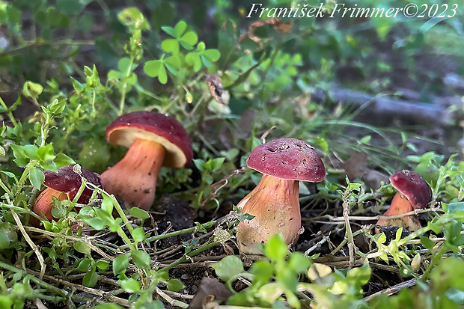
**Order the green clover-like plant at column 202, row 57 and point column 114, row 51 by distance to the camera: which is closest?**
The green clover-like plant at column 202, row 57.

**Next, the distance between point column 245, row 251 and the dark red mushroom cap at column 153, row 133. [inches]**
2.9 inches.

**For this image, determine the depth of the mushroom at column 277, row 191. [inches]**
8.7 inches.

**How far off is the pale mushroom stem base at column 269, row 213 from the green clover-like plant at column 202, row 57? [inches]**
3.7 inches.

